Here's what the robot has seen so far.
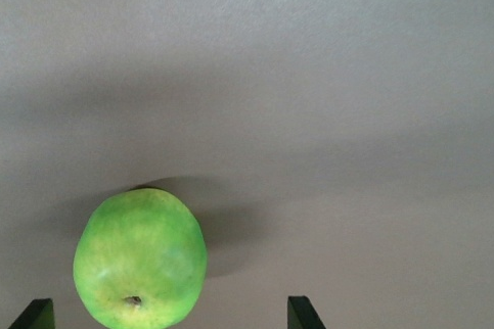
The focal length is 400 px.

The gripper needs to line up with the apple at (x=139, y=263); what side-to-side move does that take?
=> Left: 1.9 centimetres.
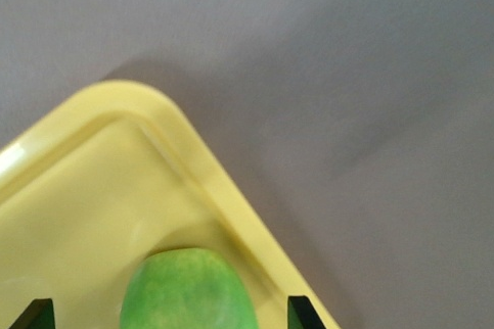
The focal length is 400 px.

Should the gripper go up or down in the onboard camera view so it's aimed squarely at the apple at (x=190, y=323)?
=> Down.
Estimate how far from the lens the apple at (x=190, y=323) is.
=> 19.0 centimetres.
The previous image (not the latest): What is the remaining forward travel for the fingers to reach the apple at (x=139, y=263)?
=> 4.0 centimetres.
